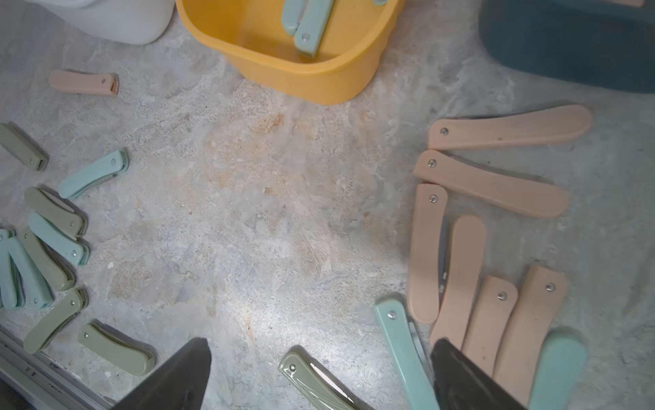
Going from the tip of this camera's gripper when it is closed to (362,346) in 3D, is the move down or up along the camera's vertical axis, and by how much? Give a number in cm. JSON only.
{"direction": "down", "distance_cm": 5.3}

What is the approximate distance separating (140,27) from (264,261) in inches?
10.34

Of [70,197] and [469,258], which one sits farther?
[70,197]

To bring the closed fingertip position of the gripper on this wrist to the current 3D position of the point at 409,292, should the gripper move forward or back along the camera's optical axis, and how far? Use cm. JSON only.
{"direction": "forward", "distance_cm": 8.4}

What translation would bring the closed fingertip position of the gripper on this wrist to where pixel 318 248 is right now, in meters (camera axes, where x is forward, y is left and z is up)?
(0.114, 0.000, 0.022)

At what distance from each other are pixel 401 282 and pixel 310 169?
0.122 metres

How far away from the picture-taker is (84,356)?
26.9 cm

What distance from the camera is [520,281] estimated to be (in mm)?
170

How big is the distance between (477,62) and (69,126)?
18.32 inches

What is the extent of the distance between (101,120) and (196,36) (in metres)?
0.217

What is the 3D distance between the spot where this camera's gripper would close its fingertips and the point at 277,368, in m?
0.145

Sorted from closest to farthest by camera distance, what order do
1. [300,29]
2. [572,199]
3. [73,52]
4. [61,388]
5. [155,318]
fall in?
[572,199] < [300,29] < [155,318] < [61,388] < [73,52]

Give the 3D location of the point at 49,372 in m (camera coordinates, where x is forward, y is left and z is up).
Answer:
(0.281, 0.332, -0.179)

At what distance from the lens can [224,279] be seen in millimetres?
231

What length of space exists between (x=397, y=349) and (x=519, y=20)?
21.7 centimetres

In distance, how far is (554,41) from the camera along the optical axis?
5.33 inches

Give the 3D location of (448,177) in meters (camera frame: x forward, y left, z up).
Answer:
(0.177, -0.101, 0.028)

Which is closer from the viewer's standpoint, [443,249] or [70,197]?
[443,249]

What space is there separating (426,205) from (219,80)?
237 millimetres

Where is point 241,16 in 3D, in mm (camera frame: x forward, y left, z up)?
(231, 77, 187)

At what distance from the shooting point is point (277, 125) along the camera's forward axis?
0.225 metres

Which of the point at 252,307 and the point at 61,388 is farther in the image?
the point at 61,388

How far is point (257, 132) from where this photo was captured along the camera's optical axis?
0.756 feet

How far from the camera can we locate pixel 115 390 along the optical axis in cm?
25.5

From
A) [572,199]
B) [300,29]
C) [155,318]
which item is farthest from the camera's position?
[155,318]

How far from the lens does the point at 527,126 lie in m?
0.165

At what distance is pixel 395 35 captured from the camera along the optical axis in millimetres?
200
